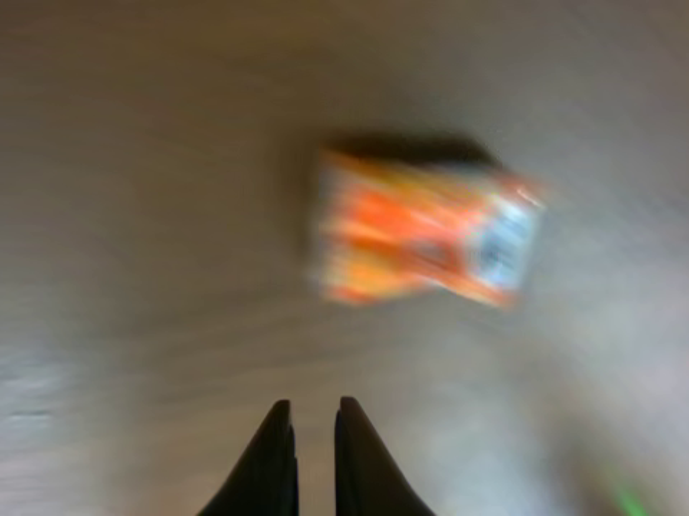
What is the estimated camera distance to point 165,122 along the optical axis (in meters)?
0.152

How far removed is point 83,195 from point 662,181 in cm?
23.8

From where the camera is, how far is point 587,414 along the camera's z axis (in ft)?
0.933

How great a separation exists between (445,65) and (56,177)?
13.9 centimetres

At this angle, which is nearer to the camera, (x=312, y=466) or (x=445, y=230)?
(x=445, y=230)

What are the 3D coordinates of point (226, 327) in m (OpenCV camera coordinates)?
(-0.050, 0.029, 0.195)

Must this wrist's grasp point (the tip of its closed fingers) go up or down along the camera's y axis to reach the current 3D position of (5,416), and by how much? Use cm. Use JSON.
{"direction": "down", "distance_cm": 3.4}

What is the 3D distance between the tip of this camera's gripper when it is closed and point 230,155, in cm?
10.3

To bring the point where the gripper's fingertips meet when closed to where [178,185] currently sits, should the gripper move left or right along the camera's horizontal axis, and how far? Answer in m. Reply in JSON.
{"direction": "left", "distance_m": 0.053}

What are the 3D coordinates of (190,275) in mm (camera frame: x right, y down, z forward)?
(-61, 7, 180)

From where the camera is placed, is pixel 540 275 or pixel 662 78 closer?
pixel 662 78

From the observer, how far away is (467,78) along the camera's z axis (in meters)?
0.169

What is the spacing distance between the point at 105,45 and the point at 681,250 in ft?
0.868

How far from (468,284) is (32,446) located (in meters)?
0.207

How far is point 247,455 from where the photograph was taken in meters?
0.069

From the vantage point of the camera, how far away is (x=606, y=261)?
0.748ft

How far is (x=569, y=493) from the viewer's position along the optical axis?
0.323 m

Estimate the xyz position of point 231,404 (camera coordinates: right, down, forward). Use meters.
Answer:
(-0.053, 0.069, 0.216)

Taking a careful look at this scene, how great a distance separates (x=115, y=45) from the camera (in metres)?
0.138

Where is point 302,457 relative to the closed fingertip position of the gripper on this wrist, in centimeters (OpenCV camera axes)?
(-1.7, 7.2, 15.0)

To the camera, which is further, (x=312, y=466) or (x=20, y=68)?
(x=312, y=466)

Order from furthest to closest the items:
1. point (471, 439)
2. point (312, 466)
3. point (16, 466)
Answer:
point (471, 439) → point (312, 466) → point (16, 466)

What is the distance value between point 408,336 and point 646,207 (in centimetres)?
12.3

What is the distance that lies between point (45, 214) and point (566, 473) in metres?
0.332

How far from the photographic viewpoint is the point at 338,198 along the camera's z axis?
178 millimetres

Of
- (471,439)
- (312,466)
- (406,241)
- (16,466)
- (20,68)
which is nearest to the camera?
(20,68)

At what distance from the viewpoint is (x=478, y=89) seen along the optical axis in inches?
6.78
